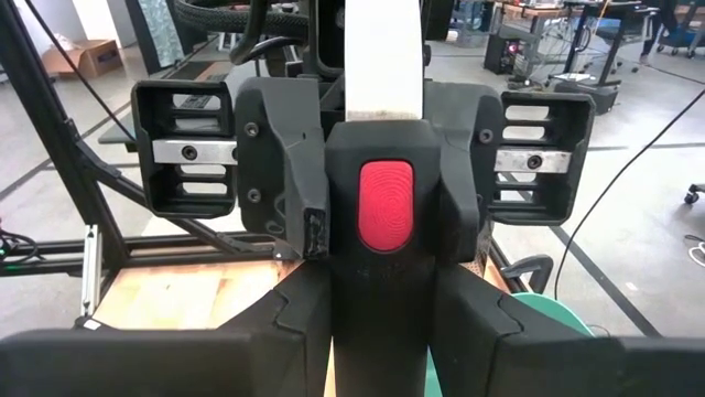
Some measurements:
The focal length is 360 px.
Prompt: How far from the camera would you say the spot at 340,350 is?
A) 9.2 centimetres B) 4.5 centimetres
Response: A)

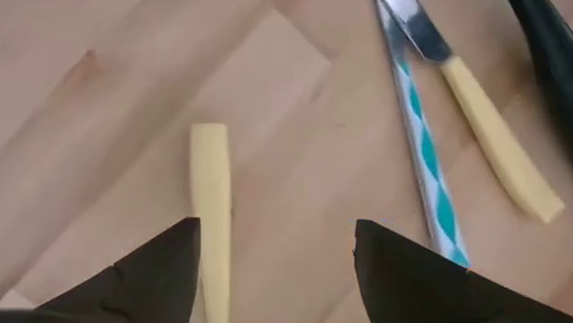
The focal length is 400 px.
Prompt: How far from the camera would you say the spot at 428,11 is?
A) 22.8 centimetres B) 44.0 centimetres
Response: A)

